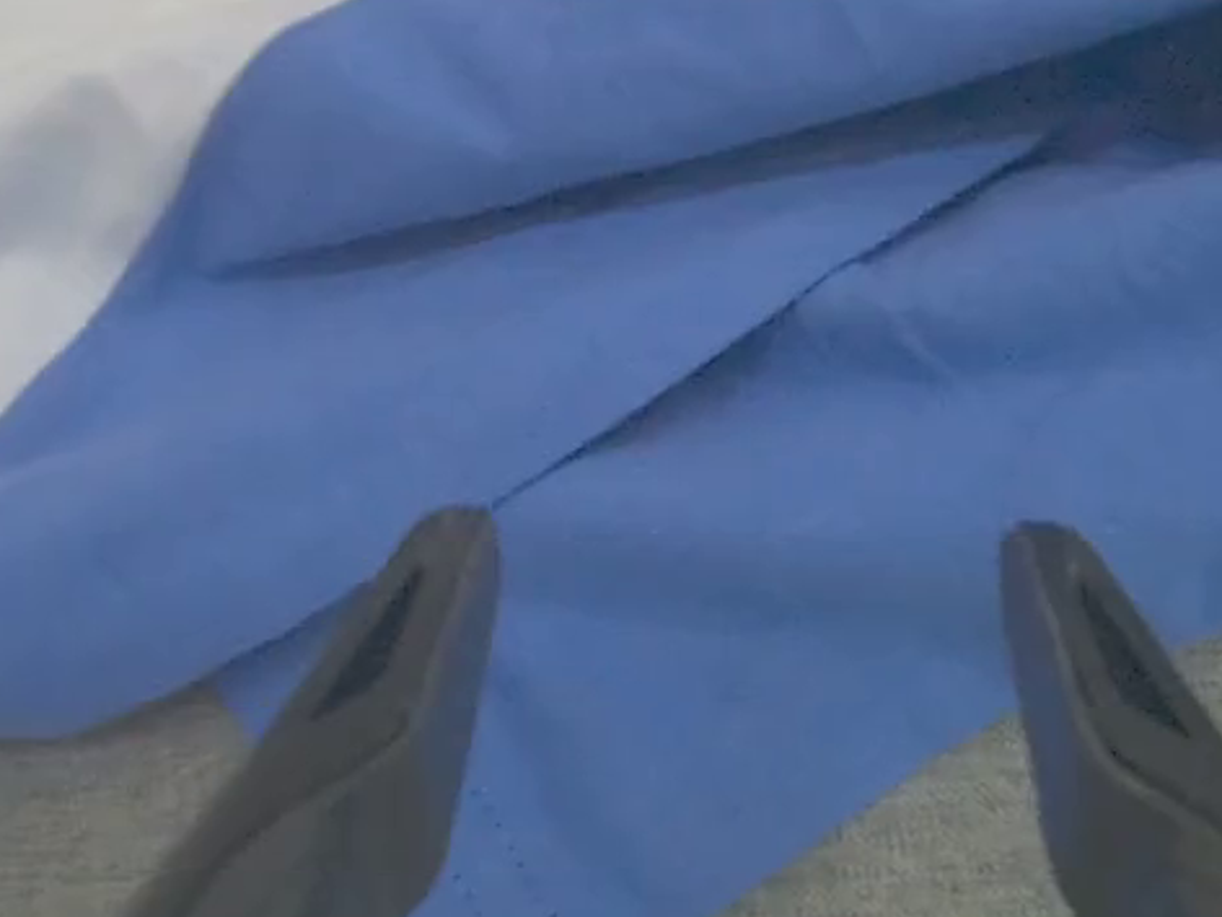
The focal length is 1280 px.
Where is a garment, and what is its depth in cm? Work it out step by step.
Position in the image: (1083, 143)
Endpoints: (279, 34), (732, 896)
Size in the image = sqrt((732 - 279)^2 + (896 - 34)^2) = 974 px
Real size: about 11.7 cm
Distance = focal length * real size / size in the image = 1280 * 11.7 / 974 = 15.4 cm
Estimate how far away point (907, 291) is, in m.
0.155
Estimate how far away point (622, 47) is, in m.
0.151
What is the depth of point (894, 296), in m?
0.155
